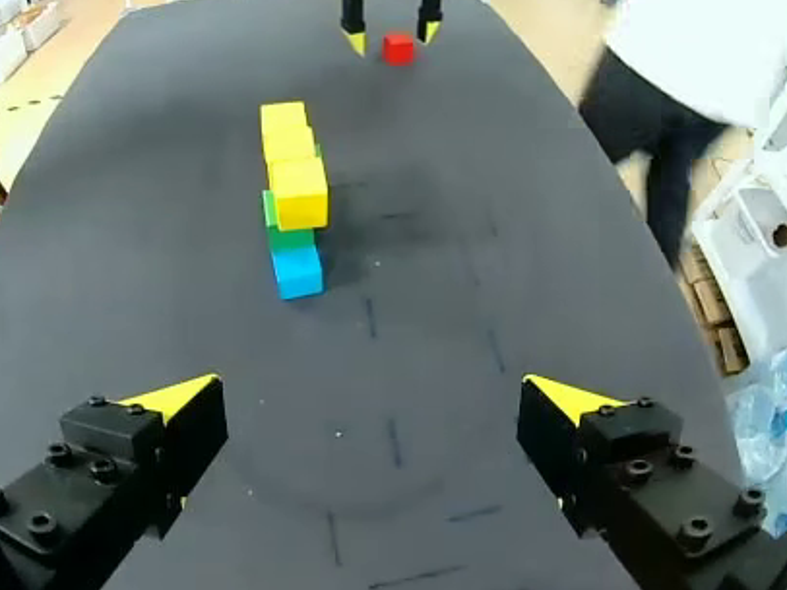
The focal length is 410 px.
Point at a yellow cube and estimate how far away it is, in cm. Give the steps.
Pixel: (299, 183)
Opposite edges: (297, 159), (302, 228)
Span in the image = √((302 − 297)² + (228 − 159)²) = 69 px
Physical span ≈ 4.2 cm
Depth = focal length × physical span / span in the image = 410 × 4.2 / 69 = 25.0 cm
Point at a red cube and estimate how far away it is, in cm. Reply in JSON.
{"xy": [398, 47], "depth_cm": 46.7}
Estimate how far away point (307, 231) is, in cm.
27.1
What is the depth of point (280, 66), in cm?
45.8
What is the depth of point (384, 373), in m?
0.26
